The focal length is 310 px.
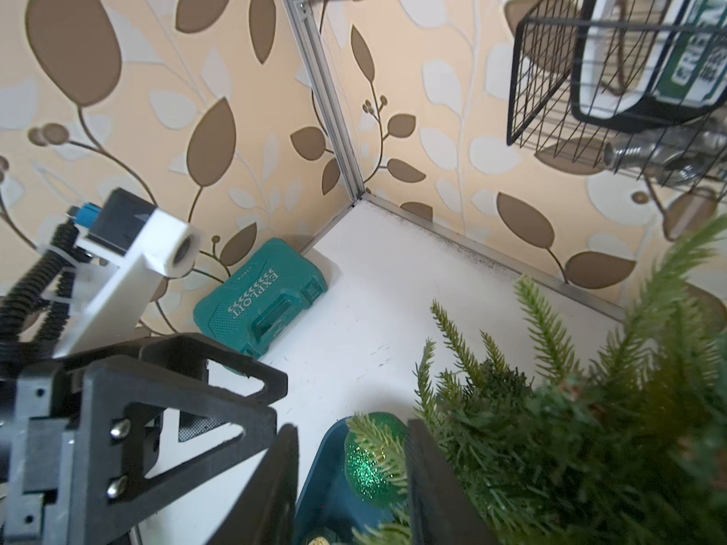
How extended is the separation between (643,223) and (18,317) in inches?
22.68

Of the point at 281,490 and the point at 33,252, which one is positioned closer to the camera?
the point at 281,490

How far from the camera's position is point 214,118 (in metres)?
0.53

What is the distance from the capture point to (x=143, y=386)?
0.12m

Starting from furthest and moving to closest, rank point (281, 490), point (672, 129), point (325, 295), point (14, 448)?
point (325, 295), point (672, 129), point (14, 448), point (281, 490)

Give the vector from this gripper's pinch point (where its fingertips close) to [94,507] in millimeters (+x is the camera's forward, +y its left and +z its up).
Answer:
(14, 96, -33)

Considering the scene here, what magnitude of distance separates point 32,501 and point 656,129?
36.1 cm

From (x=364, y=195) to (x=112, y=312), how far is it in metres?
0.69

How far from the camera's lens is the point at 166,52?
44.1 centimetres

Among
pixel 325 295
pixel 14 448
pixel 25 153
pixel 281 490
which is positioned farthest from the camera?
pixel 325 295

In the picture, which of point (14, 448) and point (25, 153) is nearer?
point (14, 448)

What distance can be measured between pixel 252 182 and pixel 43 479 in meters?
0.58

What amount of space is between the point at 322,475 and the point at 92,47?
63.8 cm

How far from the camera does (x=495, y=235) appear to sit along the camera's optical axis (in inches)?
22.43

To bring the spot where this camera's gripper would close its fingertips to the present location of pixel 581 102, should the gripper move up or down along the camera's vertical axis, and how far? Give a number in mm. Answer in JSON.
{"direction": "up", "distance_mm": 165}

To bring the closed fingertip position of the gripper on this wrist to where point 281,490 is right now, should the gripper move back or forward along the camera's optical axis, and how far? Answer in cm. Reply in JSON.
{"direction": "back", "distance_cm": 2.4}

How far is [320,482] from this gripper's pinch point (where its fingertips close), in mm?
412

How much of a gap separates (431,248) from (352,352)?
10.22 inches

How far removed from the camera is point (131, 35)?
40.7 centimetres

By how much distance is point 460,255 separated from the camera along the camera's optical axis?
2.026ft

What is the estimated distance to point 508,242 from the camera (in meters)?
0.56

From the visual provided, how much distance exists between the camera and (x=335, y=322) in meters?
0.60

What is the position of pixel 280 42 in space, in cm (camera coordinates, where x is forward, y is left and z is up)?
(55.5, 15.6, 40.1)

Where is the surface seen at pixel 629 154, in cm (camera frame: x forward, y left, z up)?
(20.8, -17.2, 7.2)

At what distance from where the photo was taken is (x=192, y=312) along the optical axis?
2.156 feet

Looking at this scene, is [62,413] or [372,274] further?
[372,274]

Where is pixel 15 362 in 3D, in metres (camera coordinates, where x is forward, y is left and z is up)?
(0.133, 0.162, -0.039)
